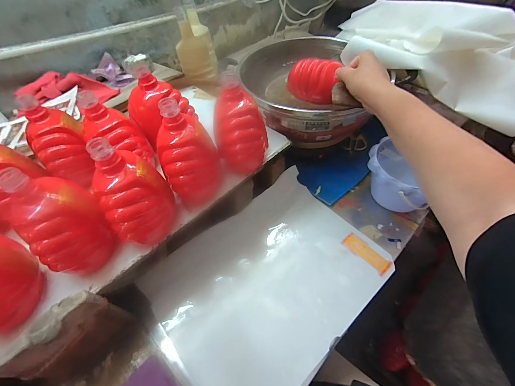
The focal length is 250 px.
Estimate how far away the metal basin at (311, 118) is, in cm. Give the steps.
Edge pixels: (285, 39), (321, 148)
Real size ~ 27.3 cm
Size in pixels = sqrt((321 - 285)**2 + (148 - 39)**2) = 115 px
Depth = focal length * real size / size in pixels = 250 * 27.3 / 115 = 59.3 cm
